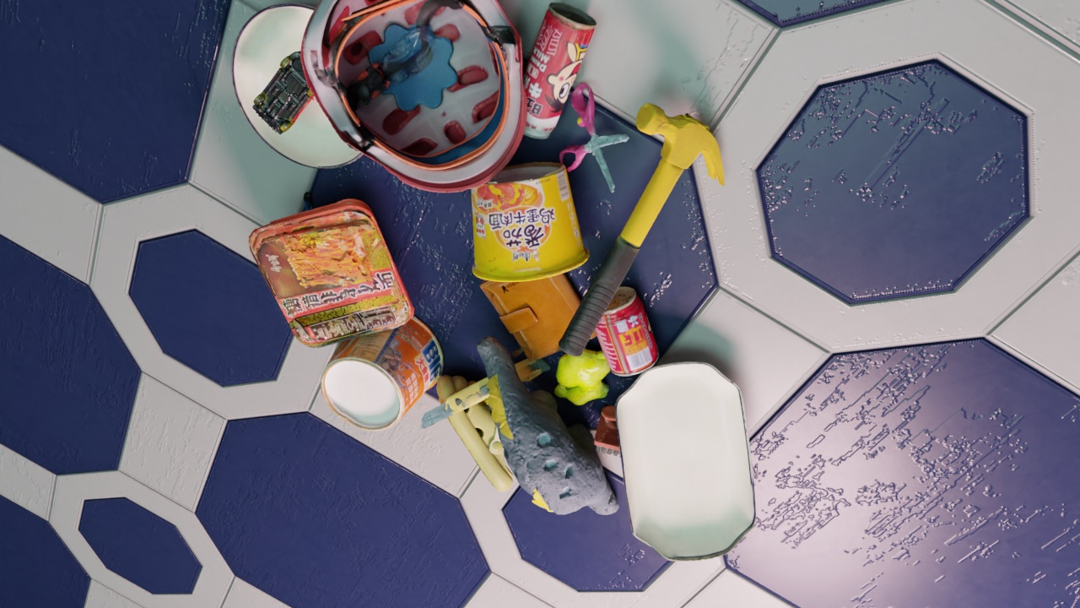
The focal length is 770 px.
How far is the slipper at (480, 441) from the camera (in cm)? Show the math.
Edge pixels: (446, 375), (508, 492)
Actual size across the line of sight ≈ 18.8 cm
Size in pixels = √((508 - 446)² + (492 - 375)²) = 132 px
Depth = focal length · actual size / size in pixels = 770 · 18.8 / 132 = 109.7 cm
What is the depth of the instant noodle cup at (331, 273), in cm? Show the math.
Edge pixels: (304, 211), (358, 335)
Actual size across the line of sight ≈ 17.4 cm
Size in pixels = √((358 - 304)² + (335 - 211)²) = 135 px
Depth = focal length · actual size / size in pixels = 770 · 17.4 / 135 = 99.2 cm
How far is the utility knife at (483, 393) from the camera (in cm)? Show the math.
Edge pixels: (421, 419), (545, 362)
Actual size across the line of sight ≈ 18.3 cm
Size in pixels = √((545 - 421)² + (419 - 362)²) = 136 px
Depth = focal length · actual size / size in pixels = 770 · 18.3 / 136 = 103.6 cm
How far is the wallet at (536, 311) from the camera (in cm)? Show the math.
Edge pixels: (485, 295), (578, 295)
Actual size across the line of sight ≈ 12.0 cm
Size in pixels = 578 - 485 = 93 px
Depth = focal length · actual size / size in pixels = 770 · 12.0 / 93 = 99.4 cm
